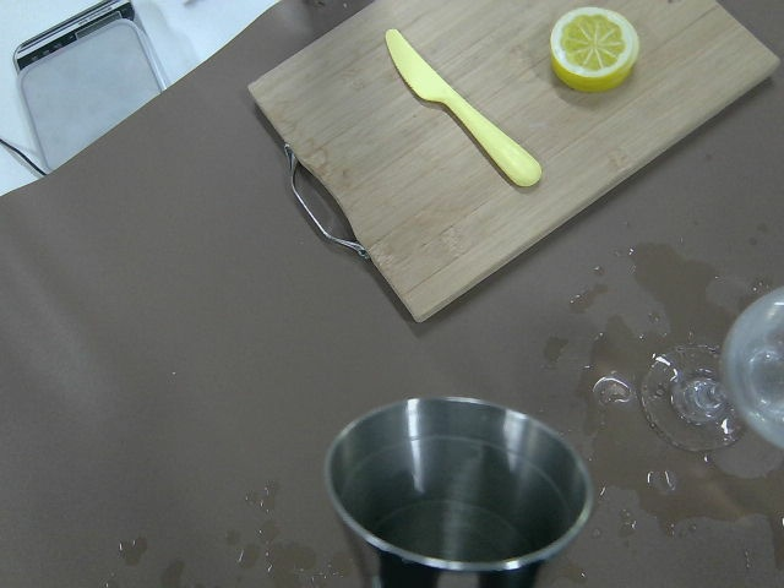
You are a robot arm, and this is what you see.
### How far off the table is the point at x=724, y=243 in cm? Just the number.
0

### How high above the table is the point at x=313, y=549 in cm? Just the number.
0

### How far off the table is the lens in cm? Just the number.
40

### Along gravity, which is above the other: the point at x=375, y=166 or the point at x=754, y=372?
point at x=754, y=372

